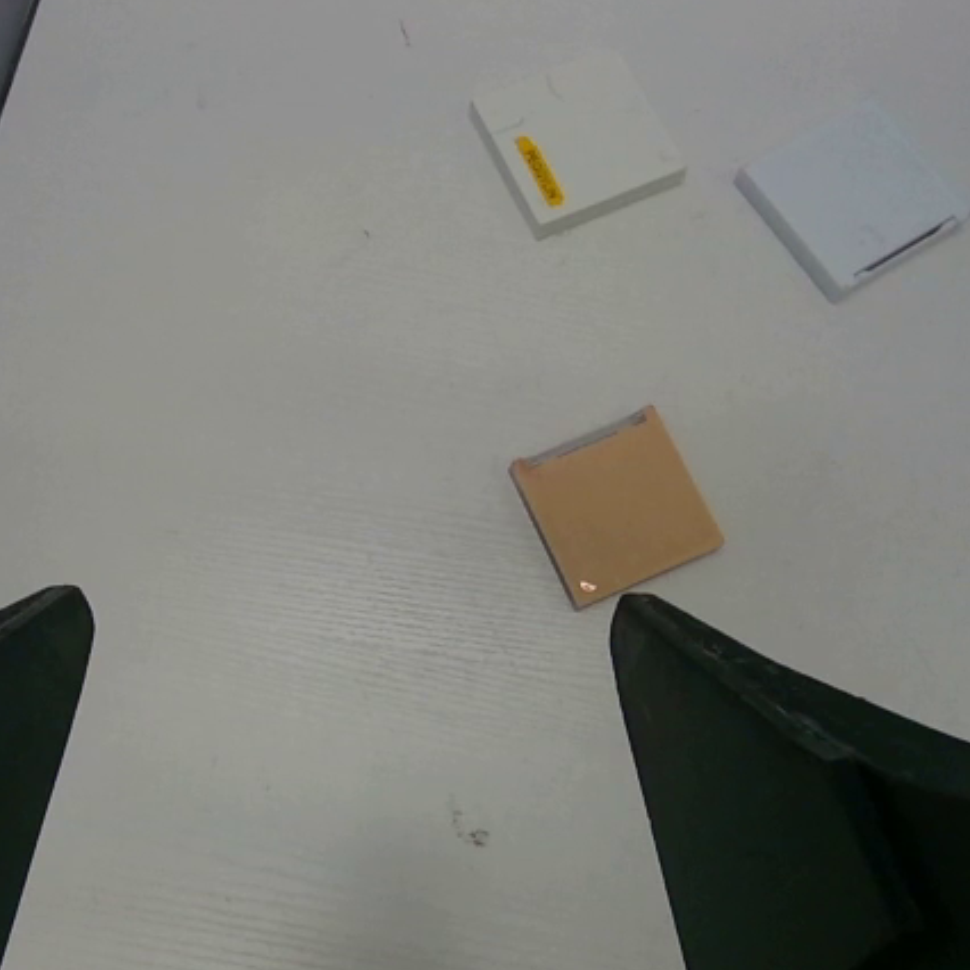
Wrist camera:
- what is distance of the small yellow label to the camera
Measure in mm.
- 408 millimeters.
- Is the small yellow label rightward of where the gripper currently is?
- Yes.
